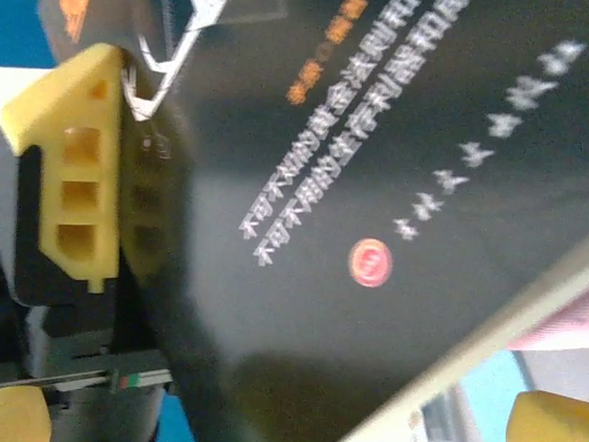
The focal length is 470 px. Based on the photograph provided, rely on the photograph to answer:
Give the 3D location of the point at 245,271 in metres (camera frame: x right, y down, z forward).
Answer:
(-0.009, 0.009, 0.084)

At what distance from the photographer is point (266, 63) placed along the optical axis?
7.9 centimetres

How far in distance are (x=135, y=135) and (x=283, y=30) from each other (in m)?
0.06

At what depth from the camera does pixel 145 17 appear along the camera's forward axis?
0.362 feet

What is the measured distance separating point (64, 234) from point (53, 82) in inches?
1.56

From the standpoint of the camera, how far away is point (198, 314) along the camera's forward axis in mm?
97

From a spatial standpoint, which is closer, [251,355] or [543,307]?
[543,307]

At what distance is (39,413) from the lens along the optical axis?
0.09 m

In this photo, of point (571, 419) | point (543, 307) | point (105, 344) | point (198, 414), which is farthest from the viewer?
point (105, 344)

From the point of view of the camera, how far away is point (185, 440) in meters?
0.62

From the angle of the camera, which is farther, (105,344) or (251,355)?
(105,344)

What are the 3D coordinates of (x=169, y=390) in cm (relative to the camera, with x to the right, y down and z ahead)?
(-4.2, 5.8, 15.6)

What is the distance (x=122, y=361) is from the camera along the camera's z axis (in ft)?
0.43

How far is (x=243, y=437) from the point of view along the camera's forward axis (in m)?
0.09

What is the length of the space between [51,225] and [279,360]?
7.1cm

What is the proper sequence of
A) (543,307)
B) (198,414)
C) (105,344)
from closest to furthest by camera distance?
(543,307) < (198,414) < (105,344)

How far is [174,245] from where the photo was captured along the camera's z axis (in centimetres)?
10.4

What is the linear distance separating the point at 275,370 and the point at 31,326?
0.07 metres

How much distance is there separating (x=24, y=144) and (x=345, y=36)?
8.3 centimetres

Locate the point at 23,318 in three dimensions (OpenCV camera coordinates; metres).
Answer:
(-0.076, 0.027, 0.127)

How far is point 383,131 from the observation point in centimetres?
6.2

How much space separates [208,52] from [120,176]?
52 millimetres
